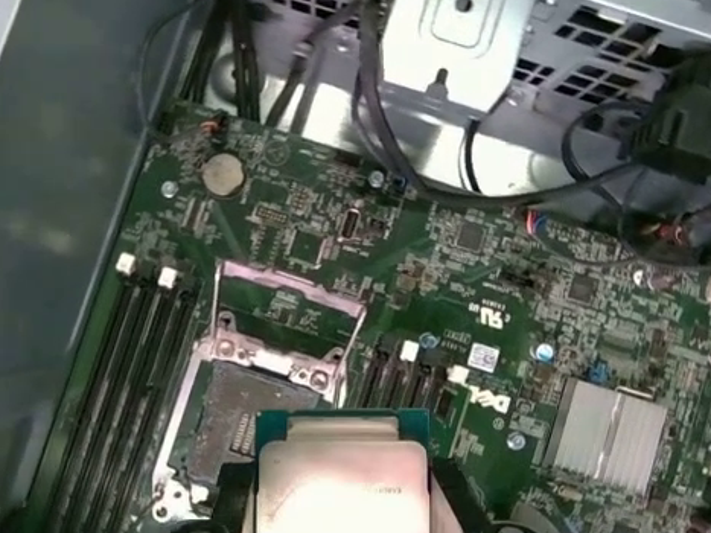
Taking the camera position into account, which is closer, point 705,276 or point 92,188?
point 92,188

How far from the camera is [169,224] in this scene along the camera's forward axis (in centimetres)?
28.6

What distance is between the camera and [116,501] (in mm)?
276

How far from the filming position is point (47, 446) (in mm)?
277

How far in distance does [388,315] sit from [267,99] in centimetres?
12.7

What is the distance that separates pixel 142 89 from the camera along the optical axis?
249mm

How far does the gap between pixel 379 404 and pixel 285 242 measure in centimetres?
8.8

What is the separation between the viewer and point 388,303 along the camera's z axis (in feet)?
0.960

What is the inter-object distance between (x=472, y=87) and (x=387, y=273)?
10.5 centimetres

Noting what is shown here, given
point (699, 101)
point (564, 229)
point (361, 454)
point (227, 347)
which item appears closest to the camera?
point (361, 454)

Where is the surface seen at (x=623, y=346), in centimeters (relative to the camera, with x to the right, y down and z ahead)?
(12.7, 3.8, 30.0)

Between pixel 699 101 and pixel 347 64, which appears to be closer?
pixel 699 101

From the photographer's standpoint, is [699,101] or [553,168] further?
[553,168]

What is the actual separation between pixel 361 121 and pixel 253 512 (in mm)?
212

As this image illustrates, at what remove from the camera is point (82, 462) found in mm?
277

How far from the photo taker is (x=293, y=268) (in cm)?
29.0

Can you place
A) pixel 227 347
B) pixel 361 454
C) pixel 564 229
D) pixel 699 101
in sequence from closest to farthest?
pixel 361 454, pixel 699 101, pixel 227 347, pixel 564 229

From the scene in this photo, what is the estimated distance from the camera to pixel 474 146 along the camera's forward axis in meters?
0.312

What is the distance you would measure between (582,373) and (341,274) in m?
0.124

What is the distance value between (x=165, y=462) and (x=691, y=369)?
10.00 inches

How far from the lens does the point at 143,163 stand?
0.288 meters

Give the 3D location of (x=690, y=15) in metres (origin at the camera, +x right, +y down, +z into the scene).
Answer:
(0.121, -0.091, 0.224)

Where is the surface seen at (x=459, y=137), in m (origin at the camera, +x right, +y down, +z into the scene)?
(0.053, -0.066, 0.313)
